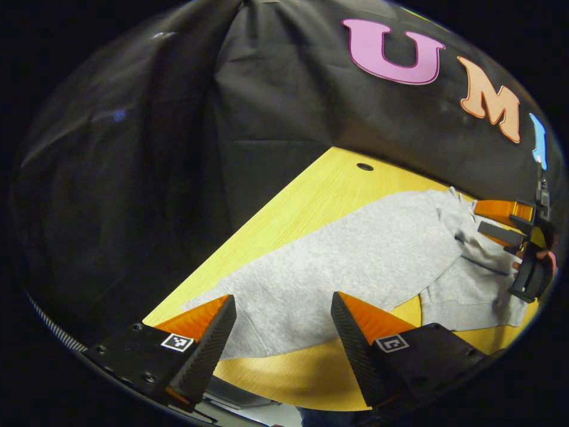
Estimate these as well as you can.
What depth would a depth sensor at the camera report for the grey sweatshirt seen at 357,261 (cm)? 22.3
How far is the tabletop seen at 316,196 from me, looking through this camera (cm)? 35.0
From this vantage point, how far off is the spot at 329,200 (cm)? 33.8
Which sits in front relative to the camera, the spot at 167,326 or the spot at 275,91? spot at 167,326
